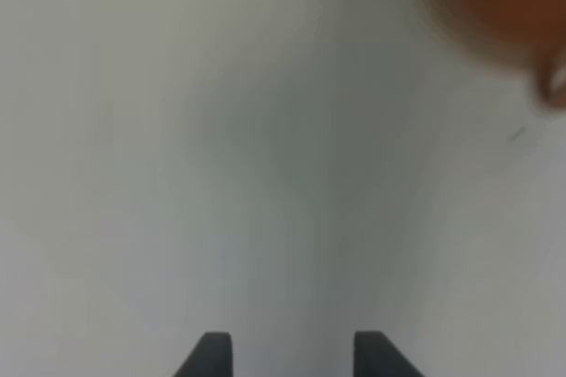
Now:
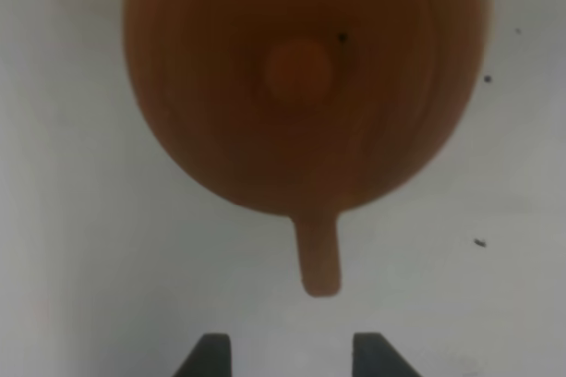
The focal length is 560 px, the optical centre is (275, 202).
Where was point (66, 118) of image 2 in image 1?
[326, 36]
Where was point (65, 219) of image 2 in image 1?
[315, 111]
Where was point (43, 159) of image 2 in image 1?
[307, 66]
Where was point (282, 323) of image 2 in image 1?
[477, 192]
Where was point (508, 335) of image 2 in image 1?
out of view
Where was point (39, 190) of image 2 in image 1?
[300, 89]
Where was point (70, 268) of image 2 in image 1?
[314, 150]
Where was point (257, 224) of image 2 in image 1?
[460, 108]
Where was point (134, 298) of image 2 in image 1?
[359, 174]
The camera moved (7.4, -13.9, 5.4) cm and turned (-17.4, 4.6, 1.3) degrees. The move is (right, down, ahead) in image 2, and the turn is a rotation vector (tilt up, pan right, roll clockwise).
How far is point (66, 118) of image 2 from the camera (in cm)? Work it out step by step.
Match in image 1: (326, 36)
Lens distortion: small
With the camera's turn undone = (326, 36) rotated by (17.4, -4.6, -1.3) degrees = (278, -174)
Shift in y = -174 − 118 = -292 px
Pixels from centre = -174 − 202 = -376 px
Depth = (focal length × move down − pixels from centre × move ahead) / shift = (560 × (-13.9) − (-376) × 5.4) / (-292) = (-7784 − (-2030.4)) / (-292) = -5753.6 / (-292) = 19.7 cm
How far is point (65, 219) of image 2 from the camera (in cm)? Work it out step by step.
Match in image 1: (315, 111)
Lens distortion: small
With the camera's turn undone = (315, 111) rotated by (17.4, -4.6, -1.3) degrees = (267, -79)
Shift in y = -79 − 219 = -298 px
Pixels from centre = -79 − 202 = -281 px
Depth = (focal length × move down − pixels from centre × move ahead) / shift = (560 × (-13.9) − (-281) × 5.4) / (-298) = (-7784 − (-1517.4)) / (-298) = -6266.6 / (-298) = 21.0 cm
